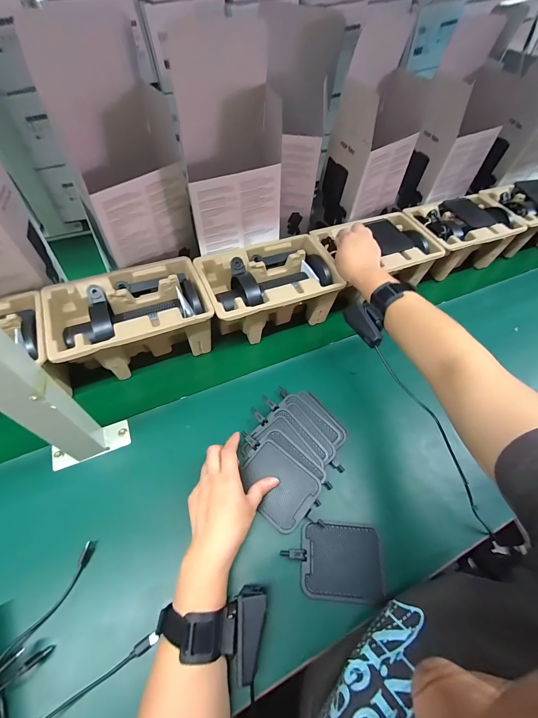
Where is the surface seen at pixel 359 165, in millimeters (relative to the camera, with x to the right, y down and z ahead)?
(165, -355, 554)

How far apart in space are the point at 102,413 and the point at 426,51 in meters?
1.123

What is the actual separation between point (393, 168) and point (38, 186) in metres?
0.723

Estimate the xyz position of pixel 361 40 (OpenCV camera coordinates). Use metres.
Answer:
(0.146, -0.504, 0.478)

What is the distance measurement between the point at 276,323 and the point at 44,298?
1.220 ft

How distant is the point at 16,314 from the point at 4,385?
227 millimetres

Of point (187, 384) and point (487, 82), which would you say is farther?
point (487, 82)

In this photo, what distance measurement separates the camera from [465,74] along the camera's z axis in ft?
2.045

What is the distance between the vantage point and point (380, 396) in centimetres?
48.7

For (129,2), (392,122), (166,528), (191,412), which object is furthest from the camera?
(392,122)

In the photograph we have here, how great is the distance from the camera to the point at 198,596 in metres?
0.293

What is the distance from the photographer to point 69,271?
769mm

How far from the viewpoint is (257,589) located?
31.4cm

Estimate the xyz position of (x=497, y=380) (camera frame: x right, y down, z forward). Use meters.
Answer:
(0.241, 0.022, 0.319)

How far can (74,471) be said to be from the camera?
410mm

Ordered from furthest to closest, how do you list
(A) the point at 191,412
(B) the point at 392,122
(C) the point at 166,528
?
(B) the point at 392,122 → (A) the point at 191,412 → (C) the point at 166,528

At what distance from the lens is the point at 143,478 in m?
0.418

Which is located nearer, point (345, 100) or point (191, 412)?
point (191, 412)

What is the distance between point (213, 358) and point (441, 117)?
644 mm

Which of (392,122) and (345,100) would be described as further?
(392,122)

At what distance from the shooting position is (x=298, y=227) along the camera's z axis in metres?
0.675

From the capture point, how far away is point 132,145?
0.501 metres

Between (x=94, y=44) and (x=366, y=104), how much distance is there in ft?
1.332
